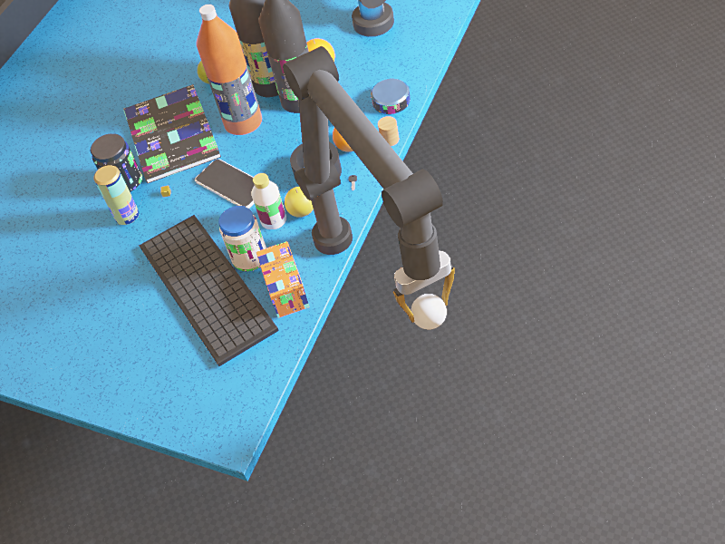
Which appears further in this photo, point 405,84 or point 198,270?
point 405,84

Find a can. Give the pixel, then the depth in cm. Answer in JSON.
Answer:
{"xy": [391, 96], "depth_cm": 212.3}

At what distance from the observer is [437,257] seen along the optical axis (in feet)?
4.721

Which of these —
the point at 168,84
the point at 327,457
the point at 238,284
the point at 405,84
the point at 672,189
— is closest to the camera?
the point at 238,284

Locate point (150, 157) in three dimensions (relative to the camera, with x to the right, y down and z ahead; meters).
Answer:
(-0.467, -0.253, 2.145)

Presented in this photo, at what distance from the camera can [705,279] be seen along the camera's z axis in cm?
261.5

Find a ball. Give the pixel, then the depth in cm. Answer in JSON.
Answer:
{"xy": [429, 311], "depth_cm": 152.6}

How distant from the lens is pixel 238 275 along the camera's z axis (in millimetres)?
1910

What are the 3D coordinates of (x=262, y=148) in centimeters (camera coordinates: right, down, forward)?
(-21.9, -27.1, 213.1)

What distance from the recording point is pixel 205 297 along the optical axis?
6.173 feet

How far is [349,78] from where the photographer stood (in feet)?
7.312

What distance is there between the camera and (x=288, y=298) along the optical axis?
5.953 ft

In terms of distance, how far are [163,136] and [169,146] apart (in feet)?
0.126

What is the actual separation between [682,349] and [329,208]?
1150 mm

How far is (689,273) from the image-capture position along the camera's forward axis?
263.4 cm

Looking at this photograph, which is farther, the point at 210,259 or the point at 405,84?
the point at 405,84

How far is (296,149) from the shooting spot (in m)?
2.047

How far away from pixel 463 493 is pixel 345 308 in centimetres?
64.1

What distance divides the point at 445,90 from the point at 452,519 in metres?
1.479
